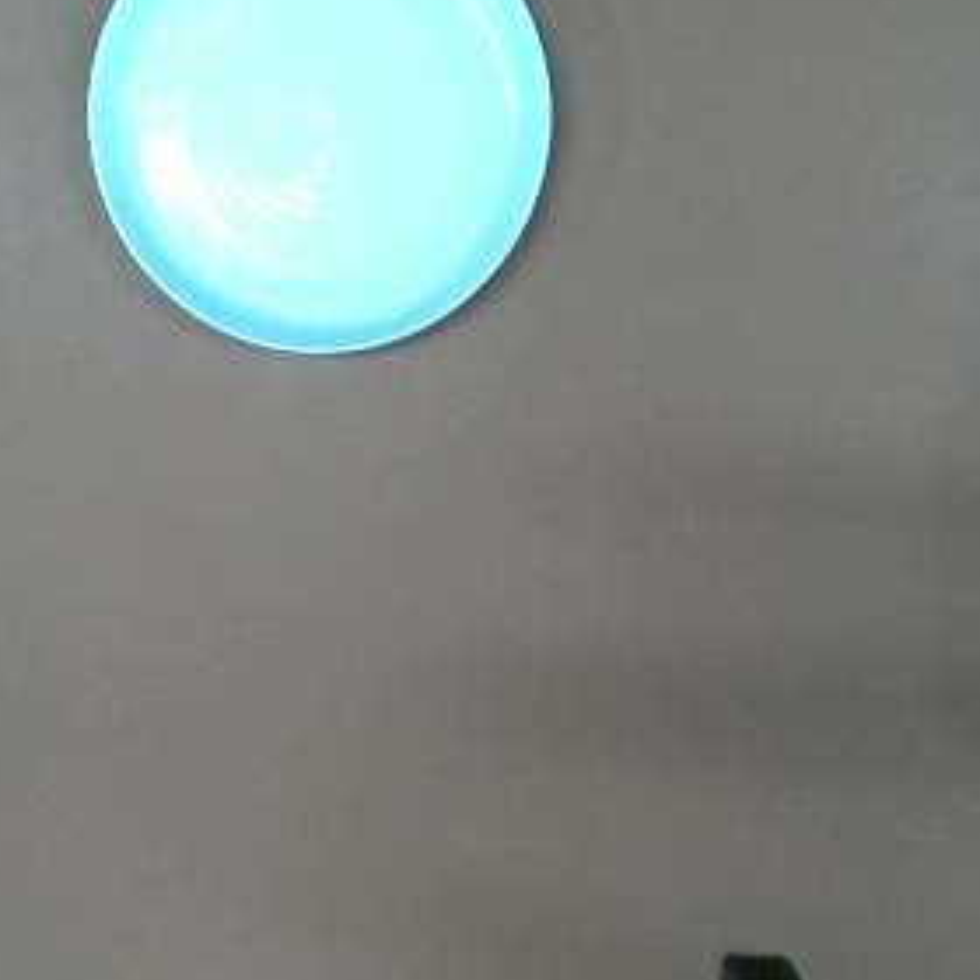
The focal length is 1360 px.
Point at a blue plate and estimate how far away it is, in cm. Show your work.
Pixel: (316, 85)
Endpoints: (89, 115), (551, 115)
Apparent size = 551 - 89 = 462 px
True size ~ 18.6 cm
Distance from the camera = focal length * true size / apparent size = 1360 * 18.6 / 462 = 54.8 cm
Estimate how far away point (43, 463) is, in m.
0.585
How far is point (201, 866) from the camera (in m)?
0.612
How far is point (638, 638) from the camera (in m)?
0.589
